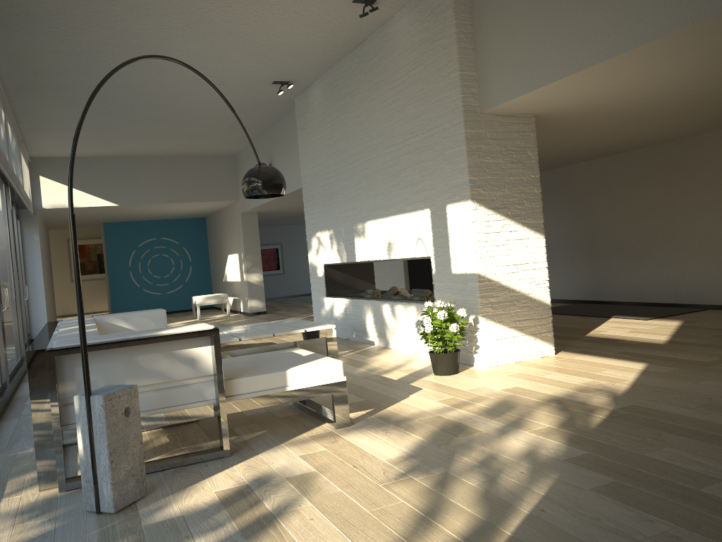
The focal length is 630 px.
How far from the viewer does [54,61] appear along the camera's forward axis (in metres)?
5.97

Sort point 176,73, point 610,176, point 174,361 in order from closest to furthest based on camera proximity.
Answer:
point 174,361 < point 176,73 < point 610,176

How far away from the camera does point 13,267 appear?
6820 mm

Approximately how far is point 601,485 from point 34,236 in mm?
10318

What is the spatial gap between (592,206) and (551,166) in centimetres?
82

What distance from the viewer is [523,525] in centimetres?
207

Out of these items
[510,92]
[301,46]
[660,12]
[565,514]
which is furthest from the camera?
[301,46]

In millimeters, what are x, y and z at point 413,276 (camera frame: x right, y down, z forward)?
(864, 219, 10281)

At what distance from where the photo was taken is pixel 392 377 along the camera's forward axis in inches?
187

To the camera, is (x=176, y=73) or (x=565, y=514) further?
(x=176, y=73)

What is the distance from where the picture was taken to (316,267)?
311 inches

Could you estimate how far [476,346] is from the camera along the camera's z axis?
485cm

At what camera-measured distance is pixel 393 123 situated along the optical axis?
5.77 m

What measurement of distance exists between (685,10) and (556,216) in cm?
604

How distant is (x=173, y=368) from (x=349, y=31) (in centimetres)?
397

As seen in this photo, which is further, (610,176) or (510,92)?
(610,176)

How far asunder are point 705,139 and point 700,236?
3.52 ft

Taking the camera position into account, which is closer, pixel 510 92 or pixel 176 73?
pixel 510 92

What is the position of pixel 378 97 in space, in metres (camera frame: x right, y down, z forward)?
(0.17, -1.58, 5.98)

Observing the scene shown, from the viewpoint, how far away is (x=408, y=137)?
5.52m

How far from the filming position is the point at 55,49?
5666 millimetres

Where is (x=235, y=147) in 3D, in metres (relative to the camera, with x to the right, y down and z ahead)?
(-2.23, -2.04, 11.09)

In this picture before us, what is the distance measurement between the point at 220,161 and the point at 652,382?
939cm
